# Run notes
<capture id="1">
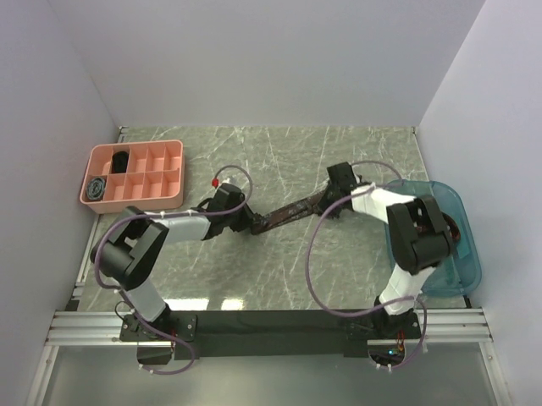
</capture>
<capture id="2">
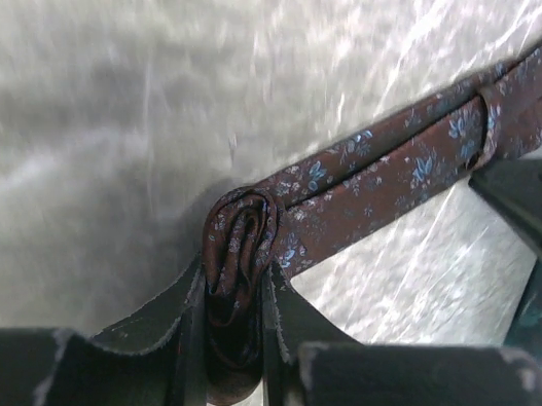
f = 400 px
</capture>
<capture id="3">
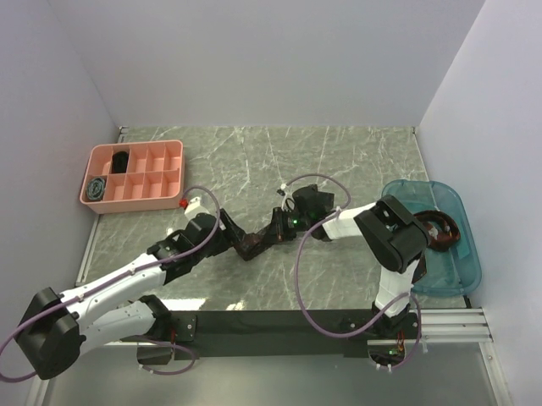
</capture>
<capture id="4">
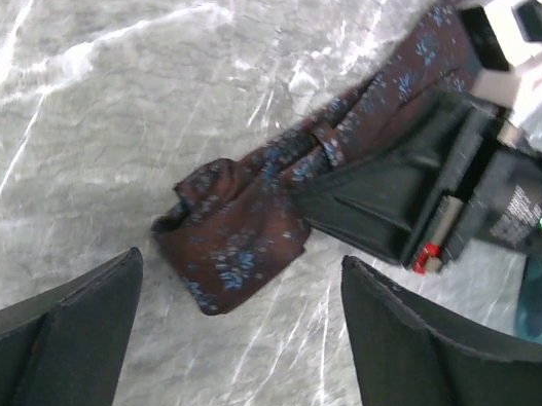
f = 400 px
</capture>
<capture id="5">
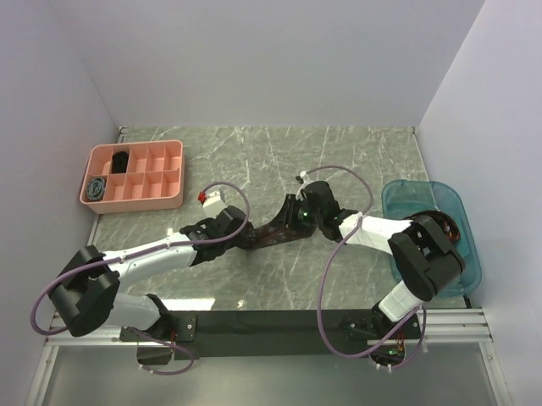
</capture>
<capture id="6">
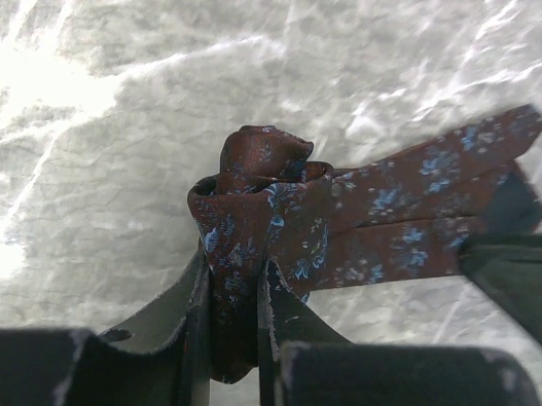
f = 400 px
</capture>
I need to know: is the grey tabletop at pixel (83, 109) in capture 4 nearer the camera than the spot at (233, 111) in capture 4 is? Yes
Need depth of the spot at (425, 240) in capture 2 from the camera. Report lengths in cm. 26.6 cm, roughly.
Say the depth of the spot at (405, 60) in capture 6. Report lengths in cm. Its depth is about 23.7 cm.
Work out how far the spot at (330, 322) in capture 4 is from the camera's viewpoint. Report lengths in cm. About 31.0 cm.
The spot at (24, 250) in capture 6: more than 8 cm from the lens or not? Yes
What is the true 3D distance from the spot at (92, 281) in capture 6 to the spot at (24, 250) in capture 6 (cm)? ~3.2 cm
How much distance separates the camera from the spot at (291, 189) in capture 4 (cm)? Roughly 23.8 cm.
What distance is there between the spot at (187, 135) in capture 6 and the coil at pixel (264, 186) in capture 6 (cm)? Around 7.5 cm.
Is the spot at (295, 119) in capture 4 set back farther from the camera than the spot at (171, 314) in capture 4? Yes
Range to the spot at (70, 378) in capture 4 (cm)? The camera is 9.1 cm from the spot at (70, 378) in capture 4.
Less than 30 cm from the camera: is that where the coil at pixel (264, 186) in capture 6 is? Yes
